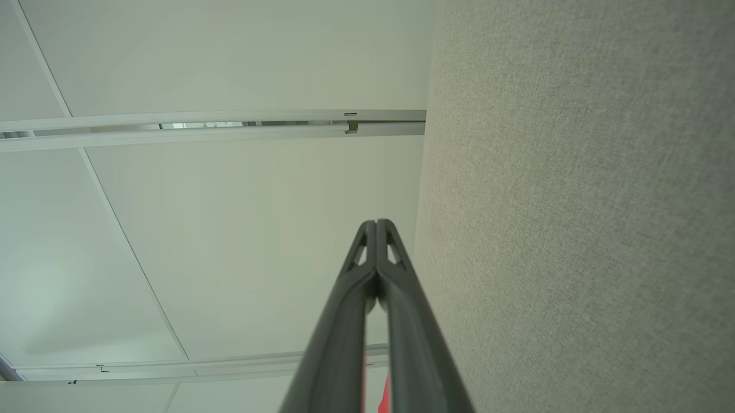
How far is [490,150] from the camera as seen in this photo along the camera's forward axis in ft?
0.83

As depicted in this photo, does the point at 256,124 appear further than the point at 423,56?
Yes

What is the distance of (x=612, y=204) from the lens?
14.8 cm

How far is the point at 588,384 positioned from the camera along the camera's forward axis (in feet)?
0.56

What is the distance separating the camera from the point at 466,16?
0.29m

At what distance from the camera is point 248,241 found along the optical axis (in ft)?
3.30

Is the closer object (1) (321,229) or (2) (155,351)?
(1) (321,229)

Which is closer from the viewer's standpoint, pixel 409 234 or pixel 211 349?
pixel 409 234

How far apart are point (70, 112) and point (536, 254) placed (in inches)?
45.28

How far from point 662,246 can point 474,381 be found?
253 mm

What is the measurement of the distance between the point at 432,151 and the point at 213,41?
650 mm

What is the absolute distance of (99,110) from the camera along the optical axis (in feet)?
2.50

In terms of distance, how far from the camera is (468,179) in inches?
11.65

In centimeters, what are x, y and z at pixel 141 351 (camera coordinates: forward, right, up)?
(127.4, -104.7, -67.6)

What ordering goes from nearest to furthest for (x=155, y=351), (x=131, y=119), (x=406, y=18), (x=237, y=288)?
(x=406, y=18) < (x=131, y=119) < (x=237, y=288) < (x=155, y=351)

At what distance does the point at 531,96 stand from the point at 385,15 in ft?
2.06

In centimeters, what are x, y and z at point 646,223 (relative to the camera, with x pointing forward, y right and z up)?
(13.3, 13.6, -0.8)

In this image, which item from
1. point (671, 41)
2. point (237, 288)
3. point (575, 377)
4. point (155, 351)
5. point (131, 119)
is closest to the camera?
point (671, 41)

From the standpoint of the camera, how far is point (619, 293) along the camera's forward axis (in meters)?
0.15

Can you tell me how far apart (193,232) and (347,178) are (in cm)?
57.7

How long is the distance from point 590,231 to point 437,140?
257mm

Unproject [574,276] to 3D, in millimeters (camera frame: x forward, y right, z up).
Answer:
(175, 130, -44)

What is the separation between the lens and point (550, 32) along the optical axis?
0.18 metres
